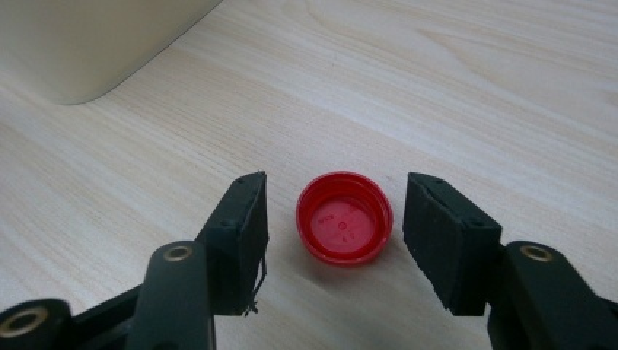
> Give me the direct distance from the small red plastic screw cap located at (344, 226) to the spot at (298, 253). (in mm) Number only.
19
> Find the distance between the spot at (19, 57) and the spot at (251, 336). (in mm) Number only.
150
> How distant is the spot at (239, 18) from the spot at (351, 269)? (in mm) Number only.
153
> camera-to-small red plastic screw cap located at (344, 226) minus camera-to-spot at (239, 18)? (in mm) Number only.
-68
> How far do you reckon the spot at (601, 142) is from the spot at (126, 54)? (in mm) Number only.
218
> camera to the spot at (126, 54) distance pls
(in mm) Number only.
158
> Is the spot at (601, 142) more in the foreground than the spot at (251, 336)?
No.
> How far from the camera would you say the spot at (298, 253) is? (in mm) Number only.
115
